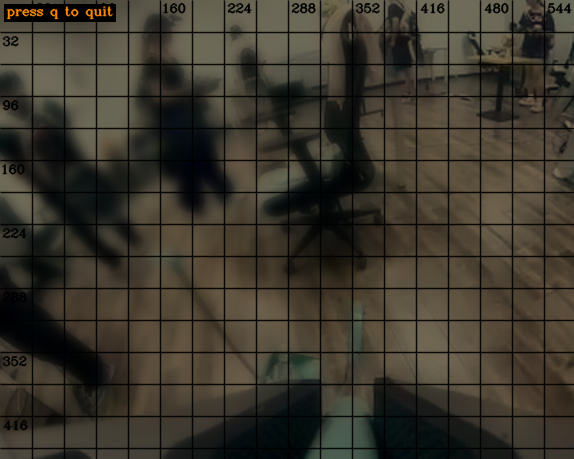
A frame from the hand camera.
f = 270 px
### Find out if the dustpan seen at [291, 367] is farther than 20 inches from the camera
Yes

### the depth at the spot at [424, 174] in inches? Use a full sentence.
By my estimate, the spot at [424, 174] is 74.3 inches from the camera.

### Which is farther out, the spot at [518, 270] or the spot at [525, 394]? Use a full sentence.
Looking at the spot at [518, 270] and the spot at [525, 394], the one further back is the spot at [518, 270].

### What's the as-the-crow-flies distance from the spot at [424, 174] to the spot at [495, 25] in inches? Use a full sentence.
Going straight from the spot at [424, 174] to the spot at [495, 25] covers 208.4 inches.

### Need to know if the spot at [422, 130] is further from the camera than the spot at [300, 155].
Yes

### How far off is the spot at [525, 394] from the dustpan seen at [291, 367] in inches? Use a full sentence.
The dustpan seen at [291, 367] and the spot at [525, 394] sit about 35.2 inches from each other.

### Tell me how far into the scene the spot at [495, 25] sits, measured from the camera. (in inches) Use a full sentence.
The camera is separated from the spot at [495, 25] by 147.6 inches.

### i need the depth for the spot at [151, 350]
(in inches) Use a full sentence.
Along the camera's viewing axis, the spot at [151, 350] is 53.3 inches out.

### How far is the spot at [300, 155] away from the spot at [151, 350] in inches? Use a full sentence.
The estimated distance from the spot at [151, 350] to the spot at [300, 155] is 49.8 inches.

